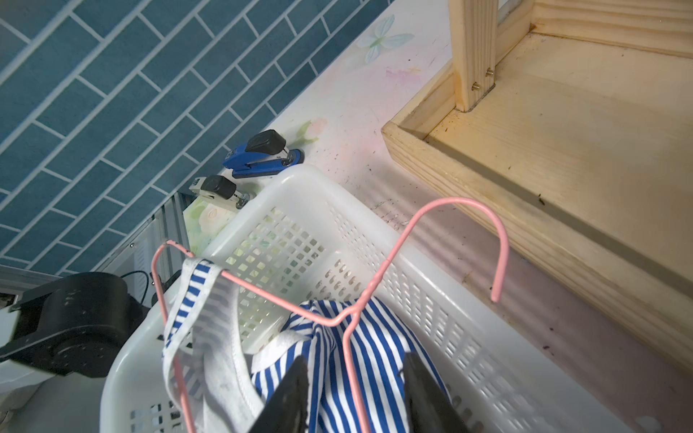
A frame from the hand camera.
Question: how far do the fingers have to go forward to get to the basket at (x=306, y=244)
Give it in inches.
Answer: Close to 6.5 inches.

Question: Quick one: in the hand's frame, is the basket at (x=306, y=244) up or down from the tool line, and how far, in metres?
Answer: Go 0.049 metres down.

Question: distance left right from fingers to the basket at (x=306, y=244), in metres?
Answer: Best guess: 0.048 metres left.

